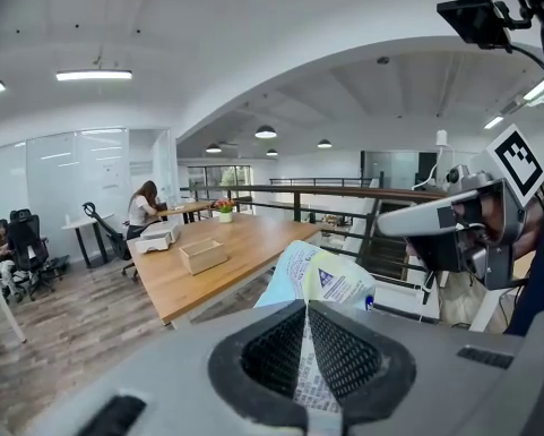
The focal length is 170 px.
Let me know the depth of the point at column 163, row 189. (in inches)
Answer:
Around 162.5 inches.
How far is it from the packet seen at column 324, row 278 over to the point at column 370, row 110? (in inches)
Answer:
Roughly 277.9 inches in a straight line.
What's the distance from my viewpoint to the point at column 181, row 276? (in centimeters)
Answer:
It's roughly 63.7 centimeters from the lens.
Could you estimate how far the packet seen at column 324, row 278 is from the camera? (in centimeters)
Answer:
It's roughly 12.3 centimeters from the lens.
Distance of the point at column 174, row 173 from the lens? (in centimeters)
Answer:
Maybe 380.2 centimeters.
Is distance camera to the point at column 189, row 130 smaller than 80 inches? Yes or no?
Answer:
no
